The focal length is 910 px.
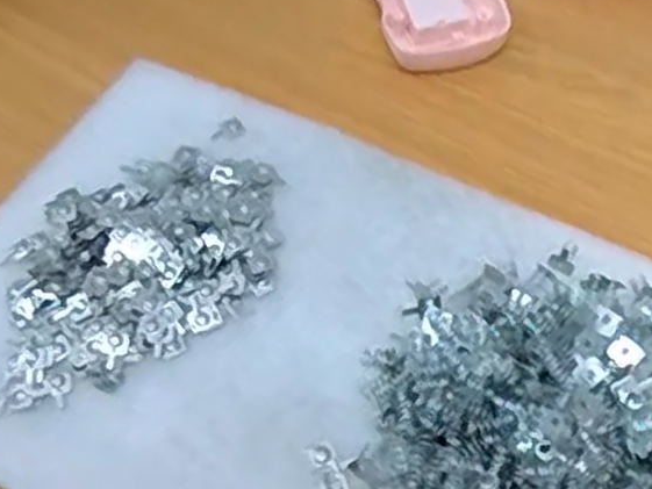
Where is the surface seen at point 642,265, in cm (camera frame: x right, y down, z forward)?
(11.9, 0.8, 34.1)

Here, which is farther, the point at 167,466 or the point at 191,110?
the point at 191,110

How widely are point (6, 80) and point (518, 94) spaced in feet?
0.79

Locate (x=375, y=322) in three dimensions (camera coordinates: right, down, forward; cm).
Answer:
(1.9, 2.9, 33.8)

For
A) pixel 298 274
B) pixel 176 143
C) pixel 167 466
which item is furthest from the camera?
pixel 176 143

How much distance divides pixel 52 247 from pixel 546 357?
196 millimetres

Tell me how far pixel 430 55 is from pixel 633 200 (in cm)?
11.1

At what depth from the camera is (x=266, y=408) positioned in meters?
0.32

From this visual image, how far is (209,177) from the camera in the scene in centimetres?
37.6

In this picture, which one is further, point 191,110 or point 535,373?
point 191,110

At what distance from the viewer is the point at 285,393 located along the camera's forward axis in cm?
32.6

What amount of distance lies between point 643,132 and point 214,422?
214 mm

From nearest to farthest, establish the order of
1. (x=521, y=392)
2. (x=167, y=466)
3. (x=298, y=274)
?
(x=521, y=392)
(x=167, y=466)
(x=298, y=274)

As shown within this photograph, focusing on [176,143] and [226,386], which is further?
[176,143]

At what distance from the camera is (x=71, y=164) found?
39.0 centimetres

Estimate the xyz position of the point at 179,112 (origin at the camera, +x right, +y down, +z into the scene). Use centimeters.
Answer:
(-6.3, -5.7, 39.7)

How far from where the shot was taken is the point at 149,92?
0.40 meters

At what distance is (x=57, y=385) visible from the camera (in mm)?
335

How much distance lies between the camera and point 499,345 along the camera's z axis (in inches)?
11.87

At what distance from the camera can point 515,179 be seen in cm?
37.7

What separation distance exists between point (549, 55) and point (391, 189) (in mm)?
105

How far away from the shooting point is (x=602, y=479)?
0.28 meters

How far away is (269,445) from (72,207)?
13.3 cm
